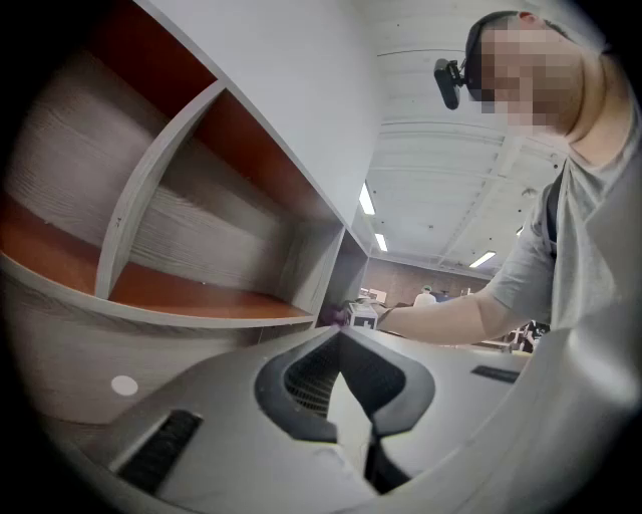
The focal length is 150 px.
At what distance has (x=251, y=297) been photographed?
252 millimetres

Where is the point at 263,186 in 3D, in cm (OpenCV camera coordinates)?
(-12.2, -12.8, 25.8)

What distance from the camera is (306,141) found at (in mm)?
358

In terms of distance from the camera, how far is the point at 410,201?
250.1cm

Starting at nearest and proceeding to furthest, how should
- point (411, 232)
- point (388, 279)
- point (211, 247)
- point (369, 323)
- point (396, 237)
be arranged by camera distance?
1. point (211, 247)
2. point (369, 323)
3. point (411, 232)
4. point (396, 237)
5. point (388, 279)

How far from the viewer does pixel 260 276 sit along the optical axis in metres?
0.313

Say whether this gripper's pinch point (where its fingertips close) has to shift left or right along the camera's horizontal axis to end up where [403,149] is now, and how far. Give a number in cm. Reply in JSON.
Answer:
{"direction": "right", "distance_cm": 92.9}

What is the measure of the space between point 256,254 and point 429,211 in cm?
317.8

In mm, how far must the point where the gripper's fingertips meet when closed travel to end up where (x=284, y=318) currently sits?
136

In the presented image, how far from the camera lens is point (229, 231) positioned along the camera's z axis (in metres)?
0.241

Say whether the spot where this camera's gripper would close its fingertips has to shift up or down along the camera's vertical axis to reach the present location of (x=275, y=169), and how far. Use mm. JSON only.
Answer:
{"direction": "up", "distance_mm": 180}

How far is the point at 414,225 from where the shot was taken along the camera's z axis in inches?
126.27

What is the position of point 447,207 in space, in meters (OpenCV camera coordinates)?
(2.112, -0.834, 2.204)

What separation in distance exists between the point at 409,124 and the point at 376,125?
0.840 meters

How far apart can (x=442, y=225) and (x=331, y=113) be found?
338.8 cm

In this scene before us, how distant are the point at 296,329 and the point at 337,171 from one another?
53.4cm

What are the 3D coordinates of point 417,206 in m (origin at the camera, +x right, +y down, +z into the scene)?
(1.692, -0.912, 2.553)

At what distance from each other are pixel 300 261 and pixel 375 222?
3.778 m

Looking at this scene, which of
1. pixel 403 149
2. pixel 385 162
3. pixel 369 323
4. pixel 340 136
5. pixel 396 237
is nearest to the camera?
pixel 369 323

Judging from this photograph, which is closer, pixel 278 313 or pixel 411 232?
pixel 278 313

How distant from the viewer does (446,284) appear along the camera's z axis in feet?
15.150

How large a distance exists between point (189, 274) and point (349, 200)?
0.630m

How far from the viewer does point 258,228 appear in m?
0.292

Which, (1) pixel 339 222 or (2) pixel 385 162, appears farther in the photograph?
(2) pixel 385 162

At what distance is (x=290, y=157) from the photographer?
0.170 m

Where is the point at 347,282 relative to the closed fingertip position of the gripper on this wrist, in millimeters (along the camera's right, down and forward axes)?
(64, 52, 444)

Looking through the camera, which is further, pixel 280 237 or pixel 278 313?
pixel 280 237
